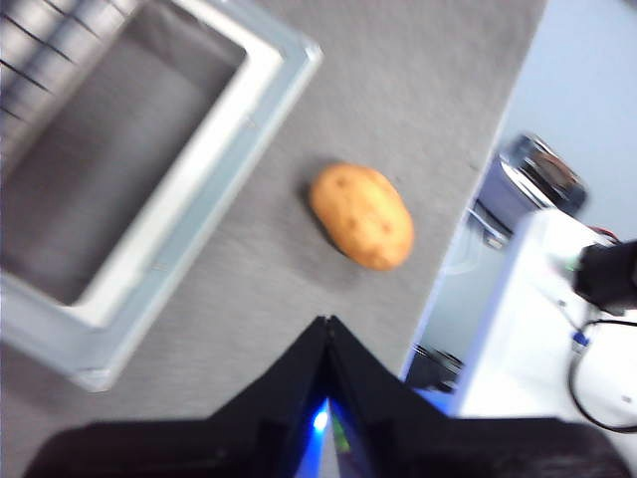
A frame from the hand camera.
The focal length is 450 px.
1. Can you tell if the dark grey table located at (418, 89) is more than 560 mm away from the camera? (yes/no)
no
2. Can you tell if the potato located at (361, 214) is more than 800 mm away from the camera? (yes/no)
no
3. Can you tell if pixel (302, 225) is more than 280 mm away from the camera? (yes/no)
yes
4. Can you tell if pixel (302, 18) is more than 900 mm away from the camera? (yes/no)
no
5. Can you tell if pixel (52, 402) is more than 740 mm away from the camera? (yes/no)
no
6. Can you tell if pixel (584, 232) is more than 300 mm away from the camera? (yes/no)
yes
